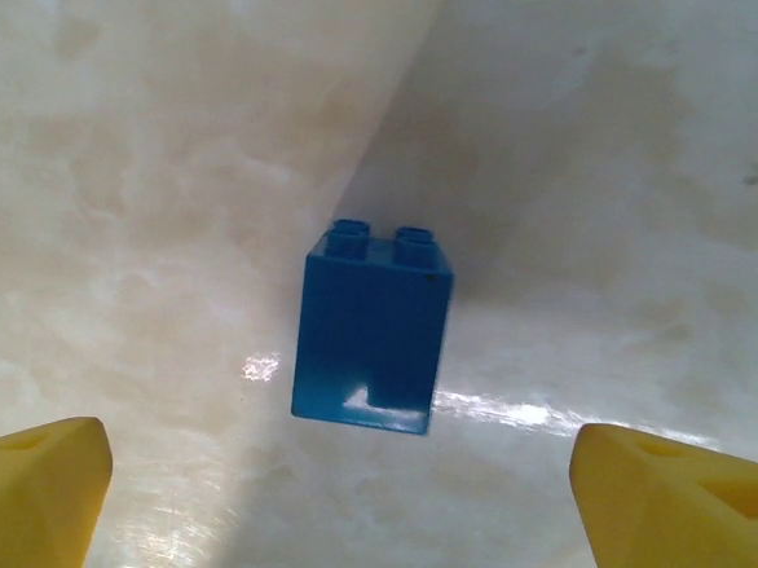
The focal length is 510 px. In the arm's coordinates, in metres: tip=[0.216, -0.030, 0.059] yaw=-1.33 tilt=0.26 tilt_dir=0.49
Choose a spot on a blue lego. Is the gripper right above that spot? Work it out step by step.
Blue lego: pixel (377, 293)
Spot straight below the gripper: (345, 399)
Error right in the picture ≈ 0.007 m
Error up in the picture ≈ 0.024 m
Picture right, in the arm's axes = (cos(yaw), sin(yaw)) = (cos(-1.33), sin(-1.33)) = (0.238, -0.971)
Picture up, in the arm's axes = (-sin(yaw), cos(yaw)) = (0.971, 0.238)
Move = error right * picture right + error up * picture up = 0.007 * (0.238, -0.971) + 0.024 * (0.971, 0.238) = (0.025, -0.001) m
Target = tip + move = (0.216, -0.030) + (0.025, -0.001) = (0.241, -0.031) m
Distance to move = sqrt(0.025^2 + (-0.001)^2) = 0.025 m
Lined up (within 0.02 m)? 0.025 >= 0.02, so no
